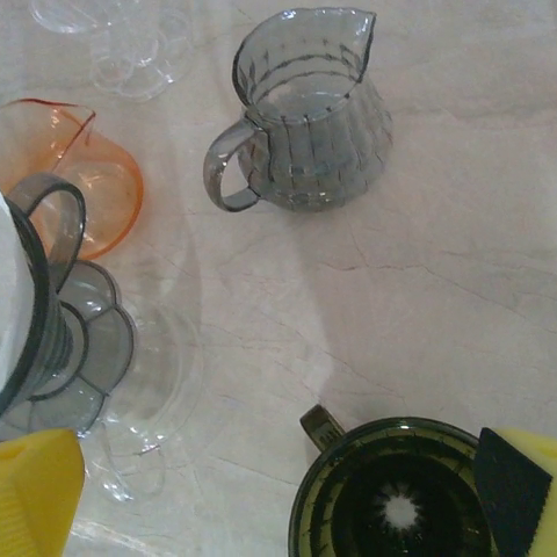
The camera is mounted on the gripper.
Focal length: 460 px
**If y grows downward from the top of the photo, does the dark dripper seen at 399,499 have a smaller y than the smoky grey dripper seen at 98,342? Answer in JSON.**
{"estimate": "no"}

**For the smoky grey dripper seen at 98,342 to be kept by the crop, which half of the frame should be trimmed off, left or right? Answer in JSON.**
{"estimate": "right"}

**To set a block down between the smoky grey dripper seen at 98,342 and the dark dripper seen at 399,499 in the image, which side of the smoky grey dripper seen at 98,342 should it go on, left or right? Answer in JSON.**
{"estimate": "right"}

